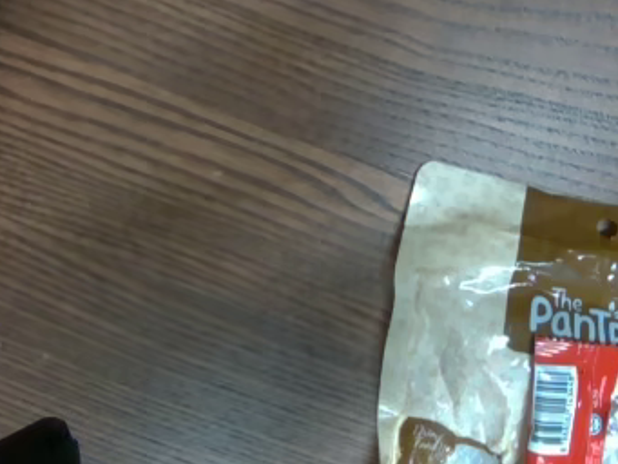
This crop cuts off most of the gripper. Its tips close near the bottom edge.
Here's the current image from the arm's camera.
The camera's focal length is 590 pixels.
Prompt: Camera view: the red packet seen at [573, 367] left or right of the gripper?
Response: right

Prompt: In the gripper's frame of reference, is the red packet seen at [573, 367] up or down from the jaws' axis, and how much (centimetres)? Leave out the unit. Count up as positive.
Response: -6.2

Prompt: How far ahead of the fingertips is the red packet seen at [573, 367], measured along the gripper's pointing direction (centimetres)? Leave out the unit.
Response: 10.1

